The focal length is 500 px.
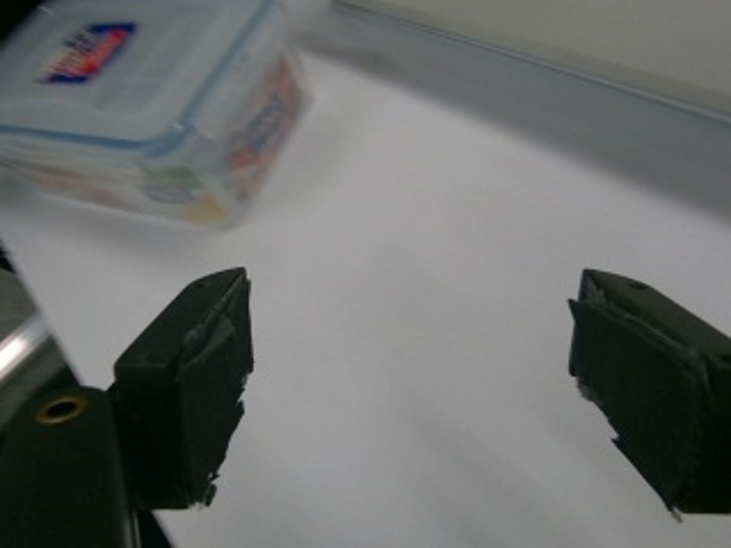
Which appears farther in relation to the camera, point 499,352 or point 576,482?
point 499,352

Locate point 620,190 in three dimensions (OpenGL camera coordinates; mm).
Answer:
(110, 36, -213)

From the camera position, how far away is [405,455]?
183 mm

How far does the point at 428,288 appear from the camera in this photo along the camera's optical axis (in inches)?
8.50

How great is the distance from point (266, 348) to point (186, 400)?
0.508 feet

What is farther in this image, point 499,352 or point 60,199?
point 60,199

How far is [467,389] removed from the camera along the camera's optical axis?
0.619 feet

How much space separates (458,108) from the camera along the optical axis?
267mm

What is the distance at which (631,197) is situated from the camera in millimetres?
210

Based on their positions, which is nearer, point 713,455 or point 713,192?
point 713,455

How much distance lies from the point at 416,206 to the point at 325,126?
0.285 feet

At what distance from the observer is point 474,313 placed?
0.204 meters

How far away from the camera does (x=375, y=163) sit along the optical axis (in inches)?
10.36

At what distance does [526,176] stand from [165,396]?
0.664ft

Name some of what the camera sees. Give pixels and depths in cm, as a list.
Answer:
- box [124, 103]: 23.0 cm

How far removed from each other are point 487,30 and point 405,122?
0.069 metres

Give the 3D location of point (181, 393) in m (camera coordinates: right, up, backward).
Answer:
(-0.025, -0.017, -0.069)

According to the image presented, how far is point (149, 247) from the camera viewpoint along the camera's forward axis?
0.910ft
